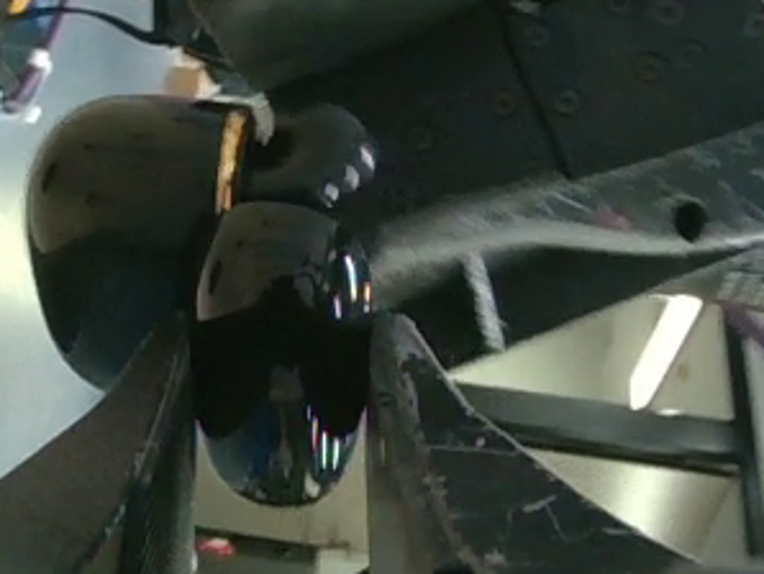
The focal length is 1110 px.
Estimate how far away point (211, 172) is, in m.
0.139
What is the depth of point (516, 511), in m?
0.086
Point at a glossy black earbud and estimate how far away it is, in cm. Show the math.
Position in the image: (288, 288)
Edge pixels: (270, 503), (289, 206)
Span in pixels = √((289 − 270)² + (503 − 206)²) = 298 px
Actual span ≈ 3.7 cm
Depth = focal length × actual span ÷ span in pixels = 1110 × 3.7 ÷ 298 = 13.8 cm
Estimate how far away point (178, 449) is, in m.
0.107
